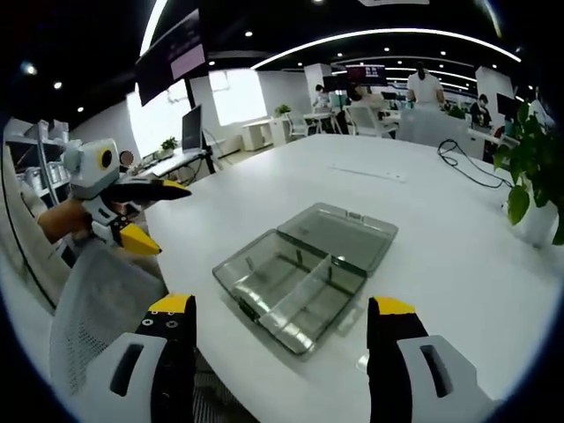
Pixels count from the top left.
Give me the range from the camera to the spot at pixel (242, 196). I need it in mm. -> 525 mm
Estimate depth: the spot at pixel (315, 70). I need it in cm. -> 445.0 cm
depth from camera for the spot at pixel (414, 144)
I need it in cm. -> 75.4 cm
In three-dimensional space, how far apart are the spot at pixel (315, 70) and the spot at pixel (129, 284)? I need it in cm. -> 642.1 cm
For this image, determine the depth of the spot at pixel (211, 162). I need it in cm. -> 101.2 cm
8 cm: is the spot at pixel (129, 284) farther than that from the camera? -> yes
